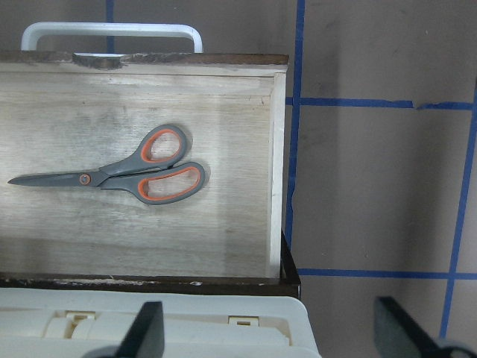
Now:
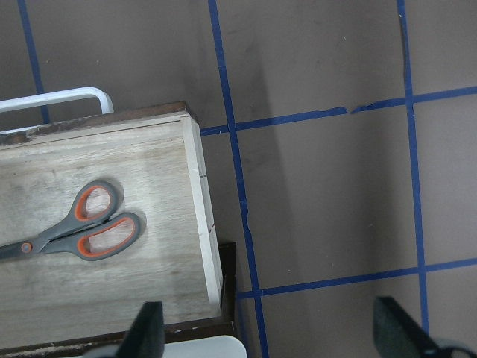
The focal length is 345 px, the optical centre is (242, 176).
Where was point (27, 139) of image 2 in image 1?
[118, 65]
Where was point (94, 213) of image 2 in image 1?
[158, 157]
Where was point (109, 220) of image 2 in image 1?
[173, 167]
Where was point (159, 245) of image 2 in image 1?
[218, 201]
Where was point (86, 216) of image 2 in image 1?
[150, 159]
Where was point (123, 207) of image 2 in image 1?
[189, 157]
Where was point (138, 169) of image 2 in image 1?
[211, 121]
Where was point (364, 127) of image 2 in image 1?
[427, 125]
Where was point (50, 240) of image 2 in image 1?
[110, 176]
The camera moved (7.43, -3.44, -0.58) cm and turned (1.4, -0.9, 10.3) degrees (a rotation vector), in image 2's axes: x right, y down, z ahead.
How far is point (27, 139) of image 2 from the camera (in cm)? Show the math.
Same point in image 1: (118, 65)
Lens distortion: small
Without the rotation = (118, 65) rotated by (-1.4, 0.9, -10.3) degrees = (108, 98)
Shift in x = 108 - 27 = 81 px
Pixels from centre = 108 - 242 = -134 px
Depth = (focal length * move right - pixels from centre * move ahead) / shift = (345 * 7.43 - (-134) * (-0.58)) / 81 = (2563.35 - 77.72) / 81 = 2485.63 / 81 = 30.7 cm
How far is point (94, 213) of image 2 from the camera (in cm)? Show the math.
Same point in image 1: (158, 157)
Lens distortion: small
Without the rotation = (158, 157) rotated by (-1.4, 0.9, -10.3) degrees = (162, 180)
Shift in x = 162 - 94 = 68 px
Pixels from centre = 162 - 242 = -80 px
Depth = (focal length * move right - pixels from centre * move ahead) / shift = (345 * 7.43 - (-80) * (-0.58)) / 68 = (2563.35 - 46.4) / 68 = 2516.95 / 68 = 37.0 cm
